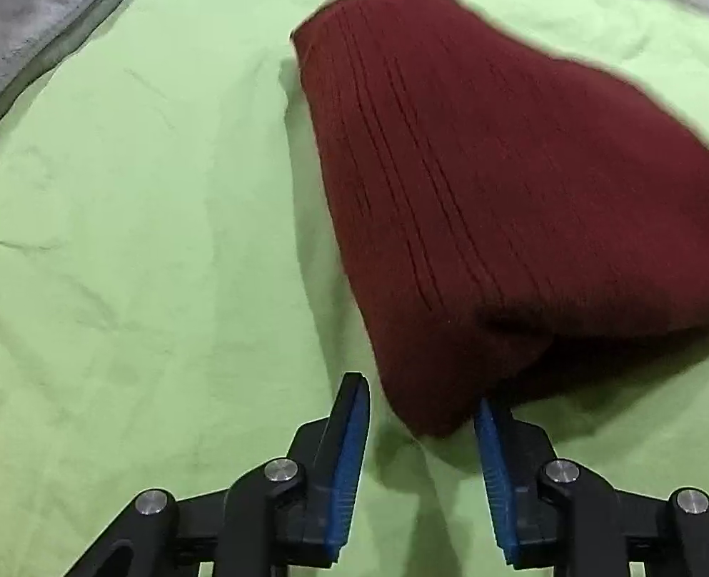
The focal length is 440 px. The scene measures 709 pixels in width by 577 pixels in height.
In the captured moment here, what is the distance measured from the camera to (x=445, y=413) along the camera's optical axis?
124 mm

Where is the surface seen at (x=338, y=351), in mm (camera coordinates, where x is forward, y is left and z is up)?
(159, 6, -23)

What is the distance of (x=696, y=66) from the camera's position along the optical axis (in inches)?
14.17

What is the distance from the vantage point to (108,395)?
0.141 meters

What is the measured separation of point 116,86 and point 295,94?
13.9cm

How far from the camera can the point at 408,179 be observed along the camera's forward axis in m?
0.132

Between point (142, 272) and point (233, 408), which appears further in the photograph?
point (142, 272)

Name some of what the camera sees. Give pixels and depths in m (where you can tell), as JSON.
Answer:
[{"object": "light green bed sheet", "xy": [106, 294], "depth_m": 0.166}, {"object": "folded grey cloth", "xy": [0, 43]}, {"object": "dark red knitted garment", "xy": [499, 193], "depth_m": 0.124}]

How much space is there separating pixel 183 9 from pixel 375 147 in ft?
1.058

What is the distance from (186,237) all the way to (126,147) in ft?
0.292

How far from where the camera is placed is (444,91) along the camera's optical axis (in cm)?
14.9

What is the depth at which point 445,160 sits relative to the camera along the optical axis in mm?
131

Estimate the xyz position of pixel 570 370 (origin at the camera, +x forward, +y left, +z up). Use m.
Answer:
(0.155, -0.083, -0.033)

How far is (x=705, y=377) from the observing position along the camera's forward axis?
0.154 m

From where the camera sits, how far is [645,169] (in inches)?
5.75

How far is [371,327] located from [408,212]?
0.036 metres

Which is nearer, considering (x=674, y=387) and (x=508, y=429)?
(x=508, y=429)

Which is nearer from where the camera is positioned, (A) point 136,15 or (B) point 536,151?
(B) point 536,151
